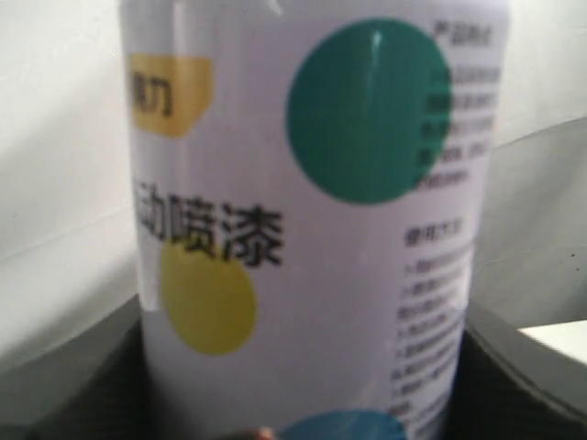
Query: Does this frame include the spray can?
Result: Yes
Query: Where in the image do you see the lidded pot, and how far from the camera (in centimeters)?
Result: I can't find the lidded pot in this picture.
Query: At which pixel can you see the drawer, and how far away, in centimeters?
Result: I can't spot any drawer.
